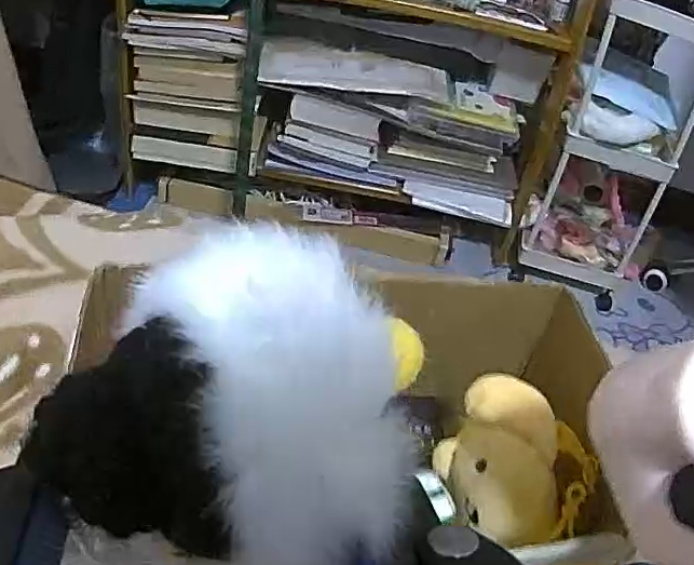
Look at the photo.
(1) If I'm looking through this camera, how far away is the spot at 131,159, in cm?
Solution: 108.8 cm
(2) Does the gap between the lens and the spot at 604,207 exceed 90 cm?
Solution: Yes
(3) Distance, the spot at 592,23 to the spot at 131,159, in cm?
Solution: 78.8 cm
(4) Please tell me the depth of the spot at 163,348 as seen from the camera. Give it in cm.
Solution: 9.0 cm
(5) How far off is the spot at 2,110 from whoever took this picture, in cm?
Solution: 89.8 cm
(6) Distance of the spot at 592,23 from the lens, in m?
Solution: 0.886 m
